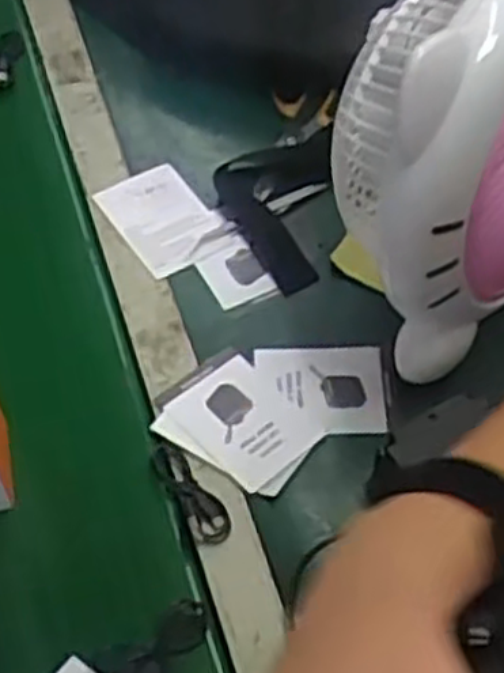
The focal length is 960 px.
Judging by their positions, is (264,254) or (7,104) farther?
(7,104)

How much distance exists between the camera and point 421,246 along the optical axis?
1.795ft

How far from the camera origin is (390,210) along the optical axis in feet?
1.775

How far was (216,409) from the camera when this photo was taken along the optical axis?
0.652 metres

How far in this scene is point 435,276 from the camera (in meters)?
0.570

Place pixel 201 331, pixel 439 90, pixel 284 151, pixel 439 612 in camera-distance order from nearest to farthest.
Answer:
pixel 439 612 < pixel 439 90 < pixel 201 331 < pixel 284 151

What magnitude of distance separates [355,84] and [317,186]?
18.4 centimetres

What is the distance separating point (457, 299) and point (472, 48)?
15.6 centimetres

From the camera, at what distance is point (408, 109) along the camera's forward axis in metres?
0.506

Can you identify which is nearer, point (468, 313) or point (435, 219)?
point (435, 219)

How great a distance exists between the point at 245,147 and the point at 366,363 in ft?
0.729

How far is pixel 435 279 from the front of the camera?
572 mm

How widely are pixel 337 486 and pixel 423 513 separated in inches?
11.50

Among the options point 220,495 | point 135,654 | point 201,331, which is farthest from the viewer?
point 201,331

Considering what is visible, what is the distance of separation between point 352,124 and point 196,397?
0.208 m

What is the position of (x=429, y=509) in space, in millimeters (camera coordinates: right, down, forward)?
(63, 61, 335)

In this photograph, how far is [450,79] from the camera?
50.6 centimetres

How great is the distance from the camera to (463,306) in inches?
24.28

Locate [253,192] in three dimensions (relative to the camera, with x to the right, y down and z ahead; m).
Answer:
(0.001, -0.112, 0.765)

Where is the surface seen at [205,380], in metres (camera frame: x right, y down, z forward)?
(-0.032, 0.031, 0.669)

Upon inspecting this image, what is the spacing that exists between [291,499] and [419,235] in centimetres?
19.2

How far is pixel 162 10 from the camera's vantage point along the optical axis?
84.3 cm

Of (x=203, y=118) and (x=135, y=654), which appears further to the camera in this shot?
(x=203, y=118)
